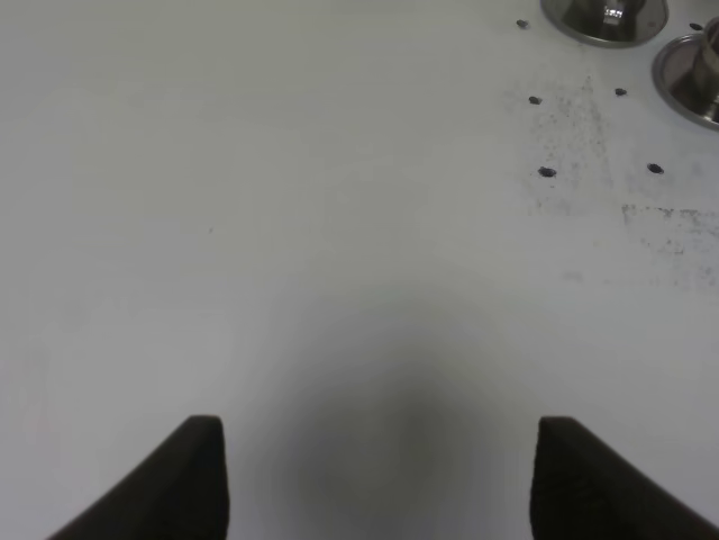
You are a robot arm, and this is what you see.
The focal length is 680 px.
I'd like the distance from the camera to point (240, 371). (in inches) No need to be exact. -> 13 in
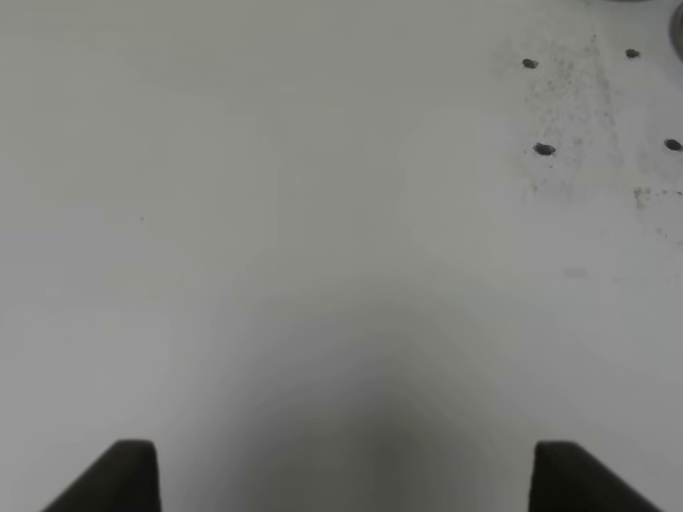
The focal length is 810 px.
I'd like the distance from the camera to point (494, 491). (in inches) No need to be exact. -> 12 in
